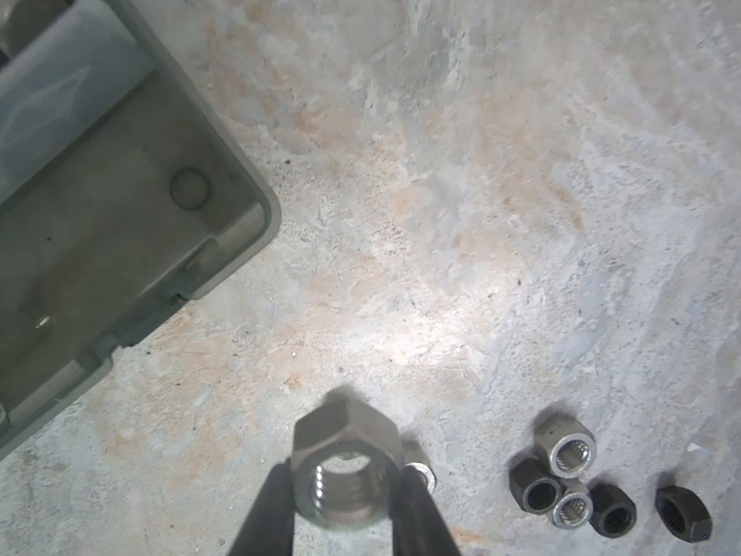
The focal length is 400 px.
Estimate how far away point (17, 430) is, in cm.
17.0
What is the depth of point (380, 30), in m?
0.15
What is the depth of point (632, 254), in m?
0.19
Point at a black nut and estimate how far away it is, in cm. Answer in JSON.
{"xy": [685, 515], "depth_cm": 20.5}
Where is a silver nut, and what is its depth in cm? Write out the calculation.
Position in the image: (565, 442)
Opposite edges: (543, 464), (586, 428)
Size in the image = √((586 − 543)² + (464 − 428)²) = 56 px
Physical size ≈ 2.6 cm
Depth = focal length × physical size / size in the image = 400 × 2.6 / 56 = 18.6 cm
